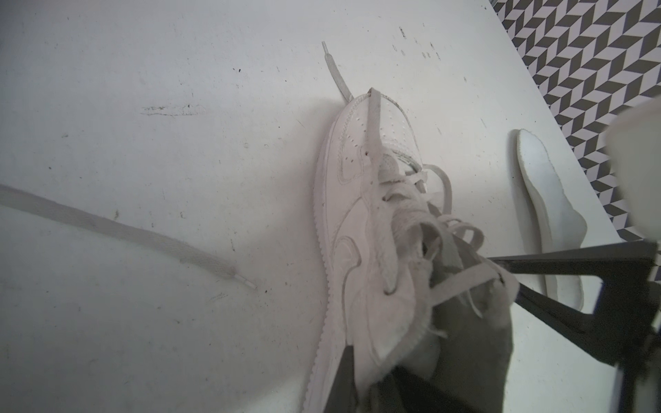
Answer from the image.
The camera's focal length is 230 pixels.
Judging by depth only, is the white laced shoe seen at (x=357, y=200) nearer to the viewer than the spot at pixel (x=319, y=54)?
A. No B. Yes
B

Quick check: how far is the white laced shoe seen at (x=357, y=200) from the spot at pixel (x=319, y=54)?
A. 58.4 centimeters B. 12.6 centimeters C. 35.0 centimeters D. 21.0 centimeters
D

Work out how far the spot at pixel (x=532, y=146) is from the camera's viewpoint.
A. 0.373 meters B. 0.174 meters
A

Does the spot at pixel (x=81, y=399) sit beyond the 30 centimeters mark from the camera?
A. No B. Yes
A

